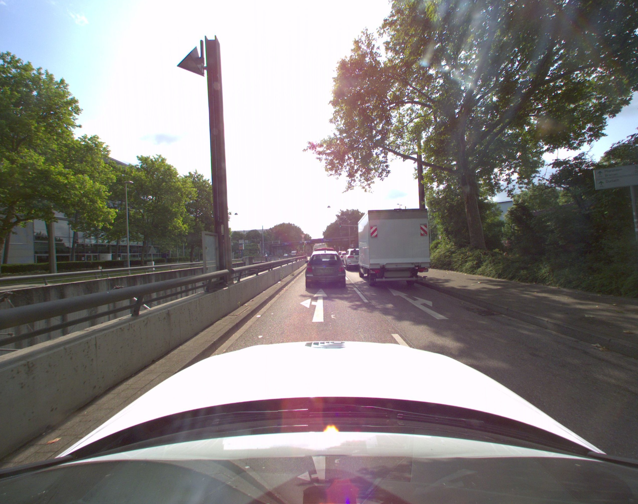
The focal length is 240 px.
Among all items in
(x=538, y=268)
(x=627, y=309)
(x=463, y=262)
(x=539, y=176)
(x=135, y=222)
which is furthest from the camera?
(x=135, y=222)

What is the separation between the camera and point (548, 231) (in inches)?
338

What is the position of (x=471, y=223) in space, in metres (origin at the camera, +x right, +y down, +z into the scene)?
(8.88, -1.62, 14.01)

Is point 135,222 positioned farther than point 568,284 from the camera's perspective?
Yes

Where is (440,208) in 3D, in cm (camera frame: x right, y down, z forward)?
(896, -318, 1775)

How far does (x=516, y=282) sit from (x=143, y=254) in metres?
39.9

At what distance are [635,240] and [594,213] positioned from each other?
1.70m

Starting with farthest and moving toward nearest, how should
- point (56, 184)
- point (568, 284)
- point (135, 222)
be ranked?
point (135, 222), point (56, 184), point (568, 284)

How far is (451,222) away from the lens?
16023 mm

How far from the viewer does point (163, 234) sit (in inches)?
1478

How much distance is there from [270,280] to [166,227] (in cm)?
2935

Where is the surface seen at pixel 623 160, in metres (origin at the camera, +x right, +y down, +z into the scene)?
(8.66, -2.58, 6.79)

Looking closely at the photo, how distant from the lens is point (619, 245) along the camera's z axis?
621 cm

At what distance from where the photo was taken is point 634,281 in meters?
5.84

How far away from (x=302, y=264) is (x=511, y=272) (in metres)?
18.0

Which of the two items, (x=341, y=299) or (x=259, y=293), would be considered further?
(x=259, y=293)

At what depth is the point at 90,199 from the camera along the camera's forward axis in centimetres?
1966

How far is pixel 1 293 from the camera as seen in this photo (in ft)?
25.3

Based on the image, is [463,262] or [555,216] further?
[463,262]

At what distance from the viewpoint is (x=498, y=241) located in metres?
14.3

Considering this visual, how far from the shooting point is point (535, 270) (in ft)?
28.5

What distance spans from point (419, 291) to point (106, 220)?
24.2 meters

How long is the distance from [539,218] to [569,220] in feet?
2.53
